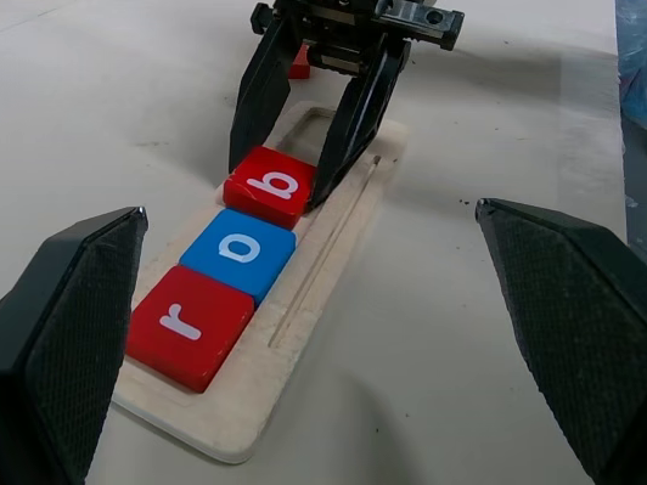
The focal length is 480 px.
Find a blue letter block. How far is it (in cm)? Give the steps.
Location: (240, 251)
Opposite edges: (204, 230), (279, 271)
Span in the image = √((279 − 204)² + (271 − 230)²) = 85 px
True span ≈ 3.1 cm
Depth = focal length × true span ÷ span in the image = 480 × 3.1 ÷ 85 = 17.5 cm
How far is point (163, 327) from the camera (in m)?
0.140
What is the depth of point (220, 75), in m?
0.283
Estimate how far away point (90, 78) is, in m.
0.279
